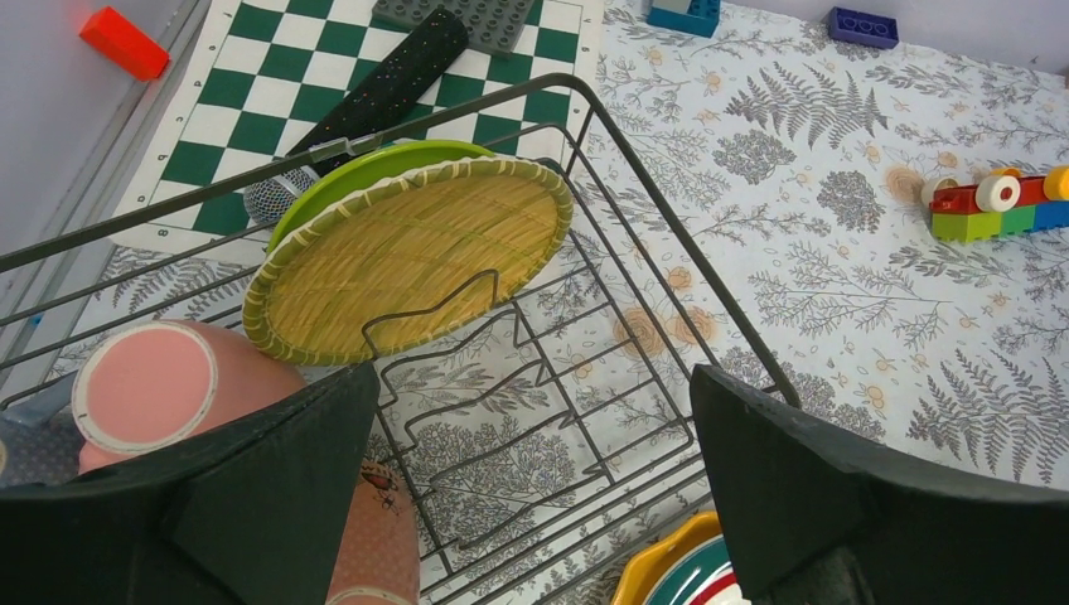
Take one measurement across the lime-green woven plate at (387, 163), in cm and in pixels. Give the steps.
Actual span ~ 9.3 cm
Edges: (280, 219), (459, 141)
Span in pixels = sqrt((459 - 280)**2 + (219 - 141)**2) = 195 px
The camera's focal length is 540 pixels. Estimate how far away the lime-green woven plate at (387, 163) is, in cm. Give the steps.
Distance = focal length * actual span / span in pixels = 540 * 9.3 / 195 = 25.8 cm
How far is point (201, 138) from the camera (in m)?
0.416
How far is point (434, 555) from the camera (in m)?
0.327
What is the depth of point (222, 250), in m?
0.385
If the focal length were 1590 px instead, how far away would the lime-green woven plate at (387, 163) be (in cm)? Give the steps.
Distance = focal length * actual span / span in pixels = 1590 * 9.3 / 195 = 75.8 cm
